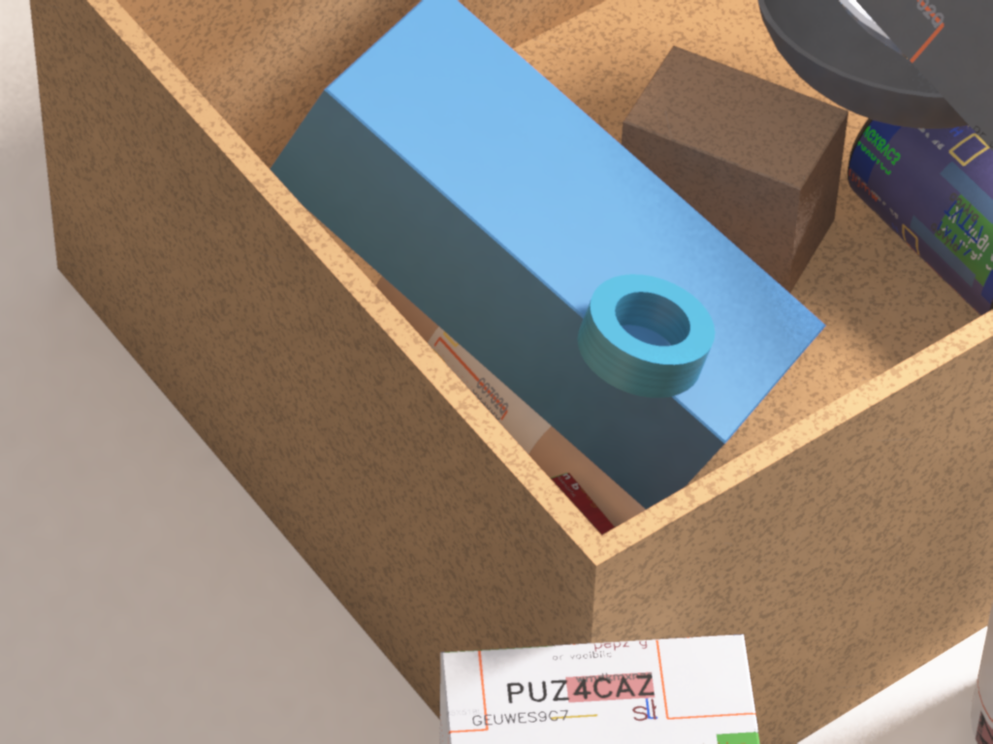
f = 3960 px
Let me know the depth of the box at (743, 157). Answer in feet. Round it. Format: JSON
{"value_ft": 6}
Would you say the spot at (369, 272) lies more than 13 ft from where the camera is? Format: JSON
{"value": false}
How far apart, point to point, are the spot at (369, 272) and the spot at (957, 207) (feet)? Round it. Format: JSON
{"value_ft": 1}
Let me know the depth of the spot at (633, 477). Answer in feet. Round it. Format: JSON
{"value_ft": 5}
